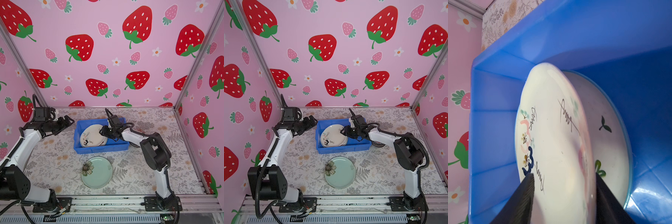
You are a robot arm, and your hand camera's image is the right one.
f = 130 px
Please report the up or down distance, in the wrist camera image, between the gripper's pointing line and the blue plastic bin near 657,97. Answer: Up: 4.4 cm.
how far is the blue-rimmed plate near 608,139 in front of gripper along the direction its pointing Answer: 4.6 cm.
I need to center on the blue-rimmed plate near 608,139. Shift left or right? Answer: Right.
